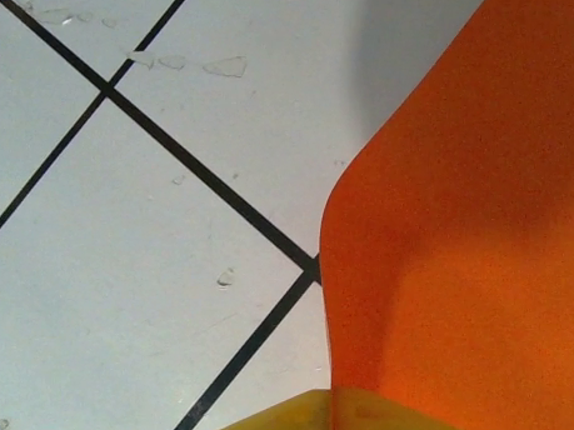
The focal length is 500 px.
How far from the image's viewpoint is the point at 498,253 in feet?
0.34

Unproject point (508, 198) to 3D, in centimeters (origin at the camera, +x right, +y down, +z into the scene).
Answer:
(4.8, -0.4, 10.4)

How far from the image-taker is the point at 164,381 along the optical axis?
5.23 inches

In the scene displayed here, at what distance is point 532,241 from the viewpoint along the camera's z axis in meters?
0.10

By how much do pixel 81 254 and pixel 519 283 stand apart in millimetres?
125

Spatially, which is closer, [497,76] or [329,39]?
[497,76]

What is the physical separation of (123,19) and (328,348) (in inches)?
5.37

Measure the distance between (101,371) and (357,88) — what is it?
0.11 m

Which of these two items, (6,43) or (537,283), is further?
(6,43)

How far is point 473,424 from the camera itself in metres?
0.10

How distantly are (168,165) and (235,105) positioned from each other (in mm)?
27

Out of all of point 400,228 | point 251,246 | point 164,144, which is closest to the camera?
point 400,228

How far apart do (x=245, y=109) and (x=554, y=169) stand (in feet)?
0.28

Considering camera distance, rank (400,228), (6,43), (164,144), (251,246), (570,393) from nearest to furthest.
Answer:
1. (570,393)
2. (400,228)
3. (251,246)
4. (164,144)
5. (6,43)

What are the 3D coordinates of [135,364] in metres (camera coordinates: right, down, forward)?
(-0.042, 0.041, 0.138)

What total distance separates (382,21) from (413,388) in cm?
9.8

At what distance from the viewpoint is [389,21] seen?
0.453ft

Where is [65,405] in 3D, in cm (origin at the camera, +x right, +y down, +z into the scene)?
(-6.3, 5.5, 14.3)

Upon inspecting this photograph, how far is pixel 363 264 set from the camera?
0.11m

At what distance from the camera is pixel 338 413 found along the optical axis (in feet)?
0.25

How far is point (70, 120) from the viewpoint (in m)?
0.17

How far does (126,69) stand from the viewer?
0.565 feet

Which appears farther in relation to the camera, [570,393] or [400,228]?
[400,228]
